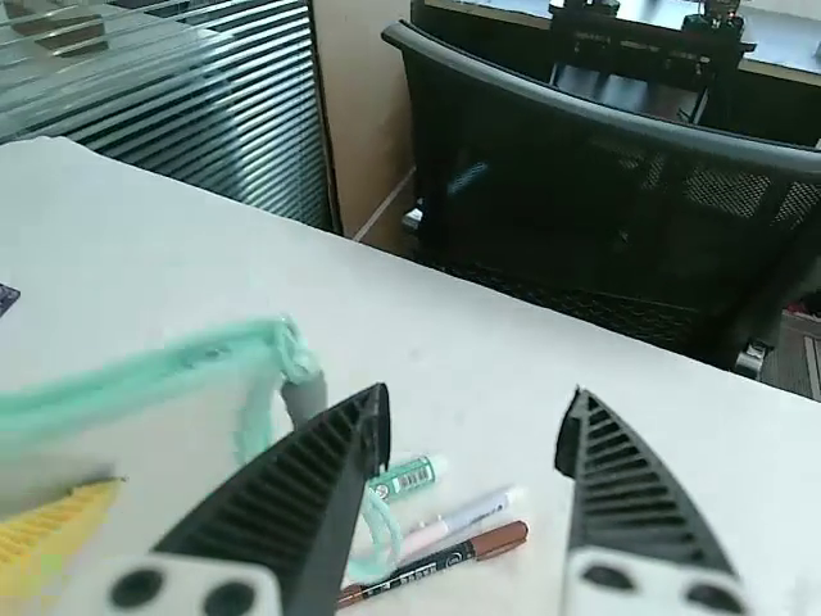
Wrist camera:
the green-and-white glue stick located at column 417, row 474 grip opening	2.1 centimeters
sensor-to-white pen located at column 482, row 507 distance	39.3 centimeters
